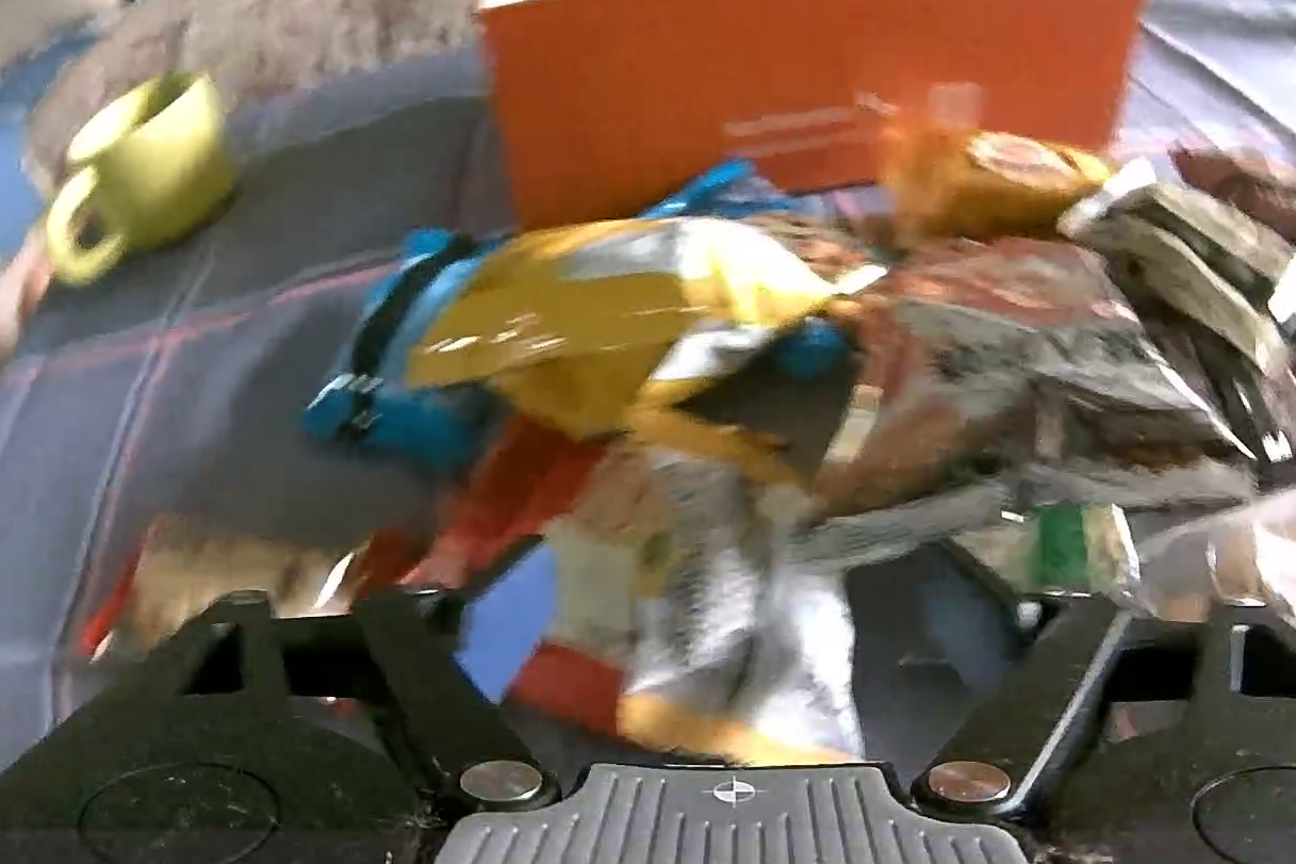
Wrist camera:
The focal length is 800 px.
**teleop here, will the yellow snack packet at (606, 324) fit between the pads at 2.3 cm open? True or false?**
False.

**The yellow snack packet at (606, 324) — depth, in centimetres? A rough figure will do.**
18 cm or so.

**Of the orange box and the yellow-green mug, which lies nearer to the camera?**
The nearer one is the orange box.

